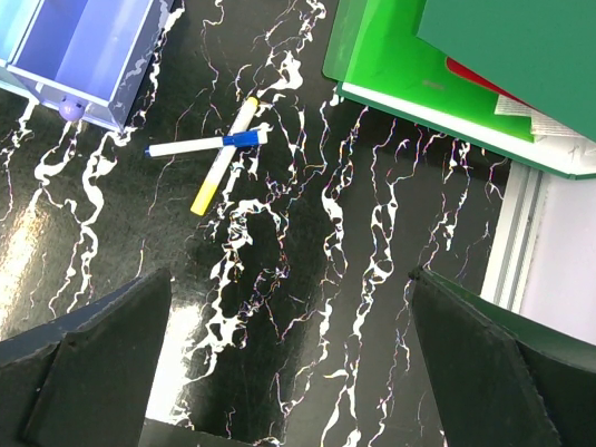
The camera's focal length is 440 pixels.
<question>Estimate depth: the purple-blue bin at (99, 27).
Options: 873 mm | 398 mm | 1913 mm | 182 mm</question>
<answer>398 mm</answer>
<question>Which one is deeper in the image, the point at (134, 420) or the point at (298, 101)?
Options: the point at (134, 420) | the point at (298, 101)</question>
<answer>the point at (298, 101)</answer>
<question>Which is nearer to us in this shot, the point at (559, 305) or the point at (202, 419)?
Options: the point at (559, 305) | the point at (202, 419)</question>
<answer>the point at (202, 419)</answer>
<question>distance camera the point at (146, 340)
Options: 58 mm | 126 mm</question>
<answer>126 mm</answer>
